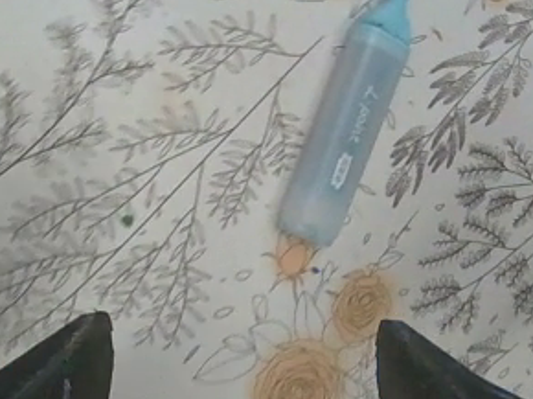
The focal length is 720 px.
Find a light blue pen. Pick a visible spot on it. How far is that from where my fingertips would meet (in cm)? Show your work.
Where the fingertips would meet: pixel (241, 333), depth: about 14.9 cm
Light blue pen: pixel (366, 72), depth: about 25.5 cm
Forward = object depth - fingertip depth = 25.5 - 14.9 = 10.6 cm
Right of the fingertips: about 4.3 cm
Down from the fingertips: about -7.9 cm
Total distance = sqrt(forward^2 + right^2 + down^2) = sqrt(10.6^2 + 4.3^2 + (-7.9)^2) = 13.9 cm
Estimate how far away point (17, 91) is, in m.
0.224
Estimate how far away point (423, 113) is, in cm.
28.4
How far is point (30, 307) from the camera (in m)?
0.237
